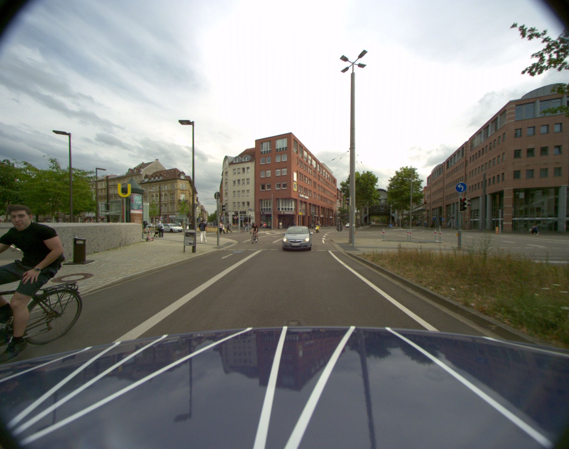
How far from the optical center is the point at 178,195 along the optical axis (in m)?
62.6

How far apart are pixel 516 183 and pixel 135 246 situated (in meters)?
49.0

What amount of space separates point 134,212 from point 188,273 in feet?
45.5

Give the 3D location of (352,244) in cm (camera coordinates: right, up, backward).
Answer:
(468, -125, -1397)

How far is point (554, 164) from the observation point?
28818 mm

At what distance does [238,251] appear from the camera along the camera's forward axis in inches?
497

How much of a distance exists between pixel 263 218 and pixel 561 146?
172ft

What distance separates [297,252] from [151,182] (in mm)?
75455

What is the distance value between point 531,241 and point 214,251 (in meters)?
24.3

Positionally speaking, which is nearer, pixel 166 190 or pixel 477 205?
pixel 477 205

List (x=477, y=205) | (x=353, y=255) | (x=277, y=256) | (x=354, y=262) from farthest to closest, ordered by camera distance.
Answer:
1. (x=477, y=205)
2. (x=277, y=256)
3. (x=353, y=255)
4. (x=354, y=262)

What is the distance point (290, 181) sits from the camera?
46.0m

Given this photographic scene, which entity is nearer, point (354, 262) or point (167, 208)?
point (354, 262)

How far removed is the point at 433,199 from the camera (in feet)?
241

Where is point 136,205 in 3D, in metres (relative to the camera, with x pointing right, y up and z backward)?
(-12.79, 1.80, -17.11)

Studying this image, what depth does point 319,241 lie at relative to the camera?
55.1 ft

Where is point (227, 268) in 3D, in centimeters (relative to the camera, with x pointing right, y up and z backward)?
(-231, -163, -787)

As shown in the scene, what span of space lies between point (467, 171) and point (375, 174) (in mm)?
19346

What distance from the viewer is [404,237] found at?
20359mm

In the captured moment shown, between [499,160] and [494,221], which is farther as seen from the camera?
[494,221]

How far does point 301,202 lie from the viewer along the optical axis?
175 ft

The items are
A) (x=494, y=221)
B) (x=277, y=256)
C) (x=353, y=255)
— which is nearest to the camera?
(x=353, y=255)

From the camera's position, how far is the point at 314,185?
61.4 metres
